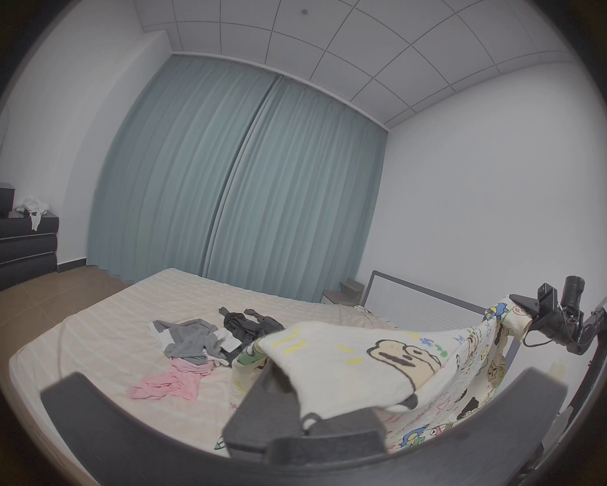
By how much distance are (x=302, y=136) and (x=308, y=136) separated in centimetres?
7.0

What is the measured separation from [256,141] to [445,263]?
2052mm

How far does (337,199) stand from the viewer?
6.065ft

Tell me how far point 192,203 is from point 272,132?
43.97 inches

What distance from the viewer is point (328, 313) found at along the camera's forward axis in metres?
1.353

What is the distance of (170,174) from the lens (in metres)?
1.286

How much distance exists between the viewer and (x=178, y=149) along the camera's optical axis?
1276 mm

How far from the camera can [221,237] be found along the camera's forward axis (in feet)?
4.954

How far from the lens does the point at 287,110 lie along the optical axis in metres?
1.577

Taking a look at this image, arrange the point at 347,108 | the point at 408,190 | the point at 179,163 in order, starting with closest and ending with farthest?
the point at 179,163
the point at 408,190
the point at 347,108

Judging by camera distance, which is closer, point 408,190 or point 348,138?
point 408,190

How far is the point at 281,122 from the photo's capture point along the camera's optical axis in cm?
157.1

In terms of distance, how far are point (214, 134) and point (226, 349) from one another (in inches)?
72.49

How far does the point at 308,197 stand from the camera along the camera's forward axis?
1743 millimetres

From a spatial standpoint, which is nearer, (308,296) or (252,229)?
(252,229)

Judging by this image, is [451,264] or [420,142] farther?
[420,142]

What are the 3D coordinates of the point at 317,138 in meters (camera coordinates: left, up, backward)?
(-0.169, 1.218, -1.714)

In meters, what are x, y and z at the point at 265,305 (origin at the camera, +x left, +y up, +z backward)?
(0.282, -0.478, -1.184)

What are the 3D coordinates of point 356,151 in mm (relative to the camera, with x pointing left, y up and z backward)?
(-684, 1170, -1878)

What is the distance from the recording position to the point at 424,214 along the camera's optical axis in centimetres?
127.9

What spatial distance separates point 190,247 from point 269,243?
0.806 m

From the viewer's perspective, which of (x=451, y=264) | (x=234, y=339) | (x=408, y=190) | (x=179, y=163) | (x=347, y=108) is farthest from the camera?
(x=347, y=108)

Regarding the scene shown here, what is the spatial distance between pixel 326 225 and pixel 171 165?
70.02 inches
